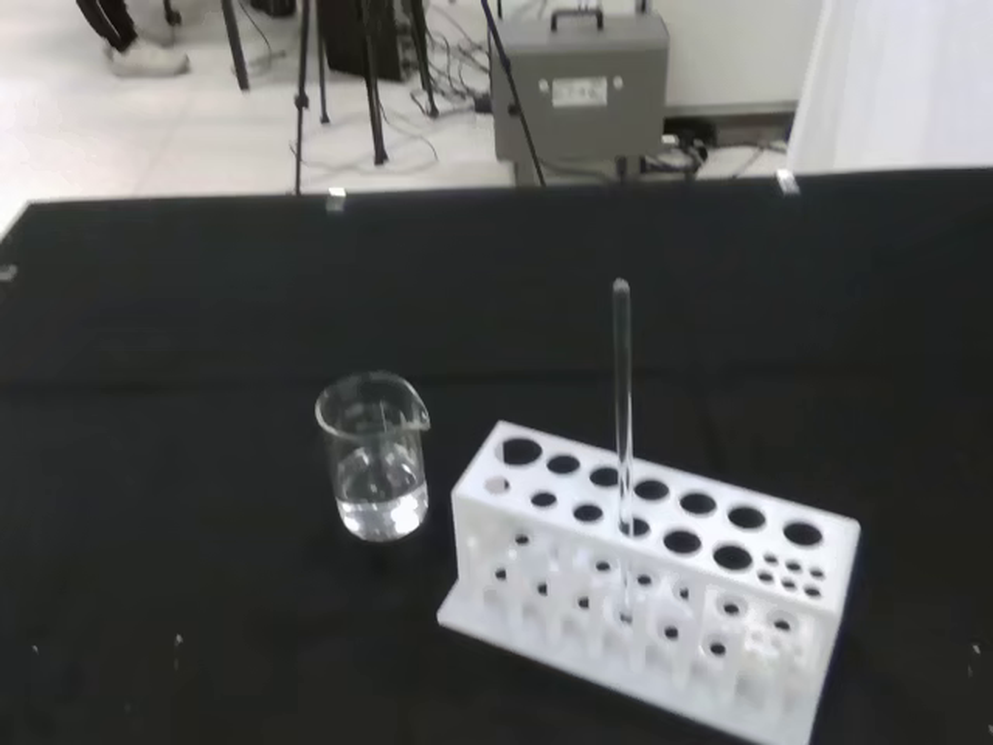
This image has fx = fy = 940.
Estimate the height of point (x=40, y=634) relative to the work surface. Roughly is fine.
about 0 millimeters
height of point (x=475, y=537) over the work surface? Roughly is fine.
about 51 millimeters
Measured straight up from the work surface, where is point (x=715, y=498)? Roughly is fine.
about 90 millimeters
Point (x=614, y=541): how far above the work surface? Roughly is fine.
about 89 millimeters
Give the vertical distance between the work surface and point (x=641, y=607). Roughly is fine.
about 21 millimeters
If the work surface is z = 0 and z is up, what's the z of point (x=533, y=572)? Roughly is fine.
about 17 millimeters
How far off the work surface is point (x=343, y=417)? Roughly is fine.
about 73 millimeters
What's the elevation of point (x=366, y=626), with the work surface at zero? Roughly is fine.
about 0 millimeters
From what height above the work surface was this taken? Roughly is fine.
about 503 millimeters
